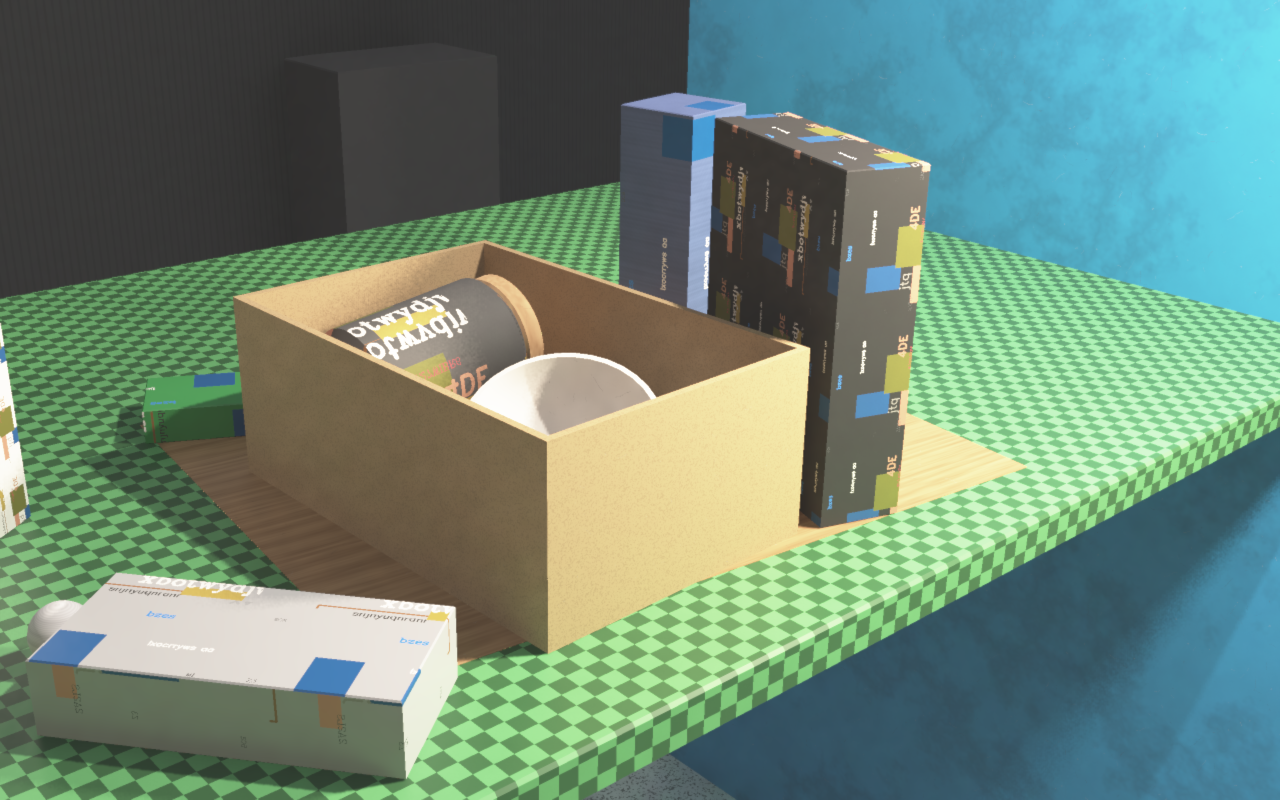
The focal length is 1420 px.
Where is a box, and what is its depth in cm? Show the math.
Pixel: (248, 674)
Edges: (34, 652), (448, 694)
Span in pixels = √((448 − 34)² + (694 − 652)²) = 416 px
Physical span ≈ 19.0 cm
Depth = focal length × physical span / span in pixels = 1420 × 19.0 / 416 = 64.9 cm
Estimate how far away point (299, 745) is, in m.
0.640
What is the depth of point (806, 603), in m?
0.789
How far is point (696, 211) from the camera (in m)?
1.105
